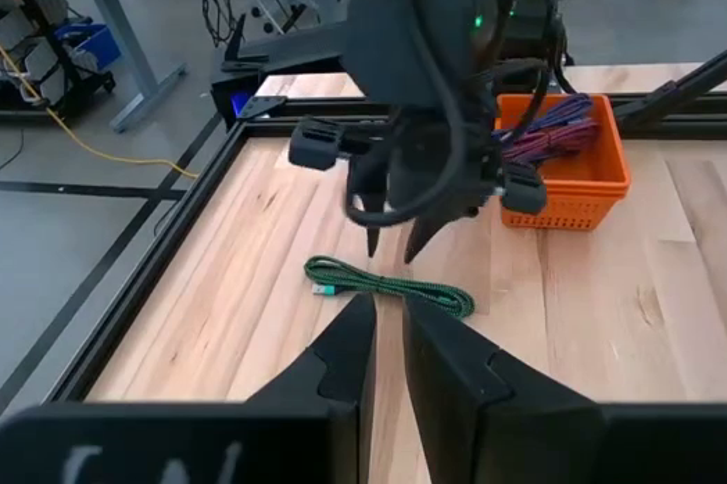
Input: whats the distance to the orange bin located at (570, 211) from the gripper fingers
Measure in inches. Roughly is fine. Digits only.
Output: 15
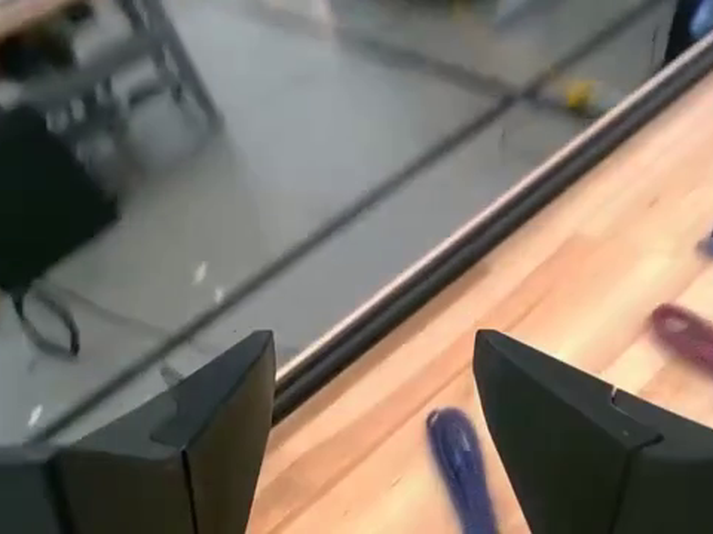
Input: whats the distance to the red strap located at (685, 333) from the gripper fingers
Measure in inches. Roughly is fine. Digits only.
Output: 12
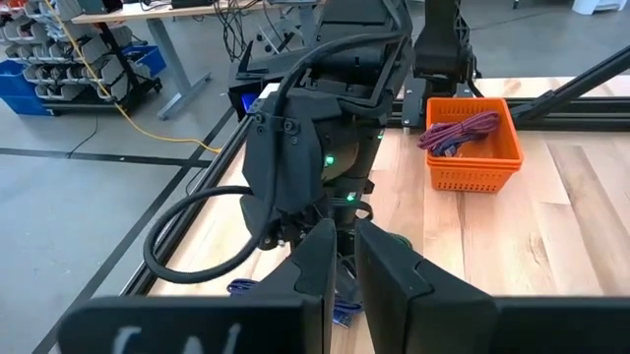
Input: whats the distance to the orange bin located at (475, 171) from the gripper fingers
Measure in inches. Roughly is fine. Digits only.
Output: 14
